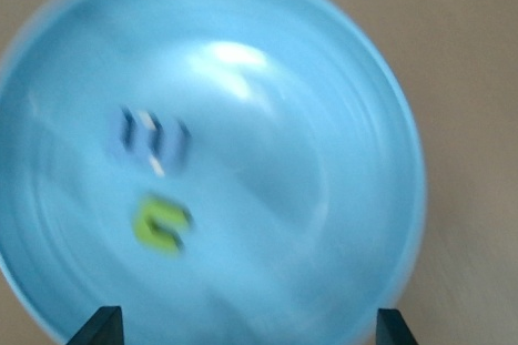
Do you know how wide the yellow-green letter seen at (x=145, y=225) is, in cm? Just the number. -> 2.3
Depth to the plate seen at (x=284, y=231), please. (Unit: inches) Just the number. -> 8.4
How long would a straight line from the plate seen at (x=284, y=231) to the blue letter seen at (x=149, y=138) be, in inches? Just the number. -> 3.1
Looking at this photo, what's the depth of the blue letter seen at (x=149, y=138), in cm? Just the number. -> 20.5
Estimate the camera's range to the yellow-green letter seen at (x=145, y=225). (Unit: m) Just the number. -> 0.209
